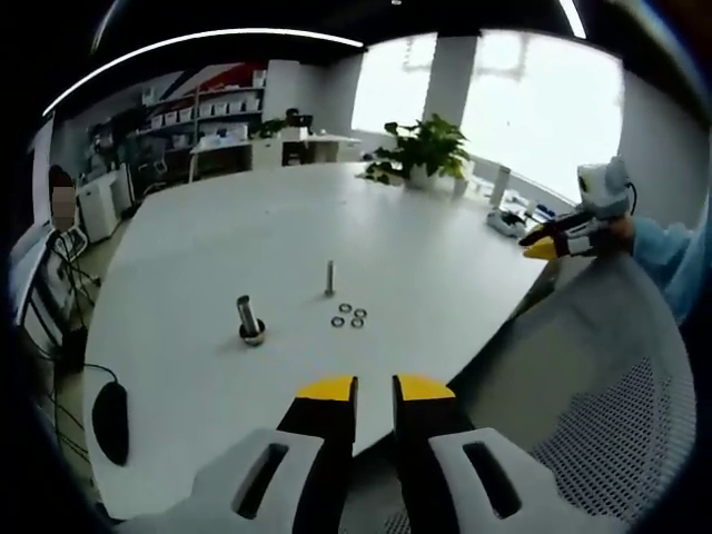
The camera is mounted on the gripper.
Query: If I'm looking through this camera, how far away is point 313,319?
Options: 12.7 inches | 26.2 inches
Result: 12.7 inches
Query: Quick one: point 315,304 or the white table at pixel 423,267, which is farther out from the camera?
Options: point 315,304 | the white table at pixel 423,267
Result: the white table at pixel 423,267
Query: Which of the two, point 358,464 or point 174,337, is further from the camera?
Options: point 358,464 | point 174,337
Result: point 174,337
Query: Say which is nearer to the lens: point 418,366 or point 312,135.
Options: point 312,135 | point 418,366
Result: point 418,366
Query: Please tell me the depth of point 521,149 as seen from the camera.
Options: 103.4 inches | 70.3 inches
Result: 70.3 inches
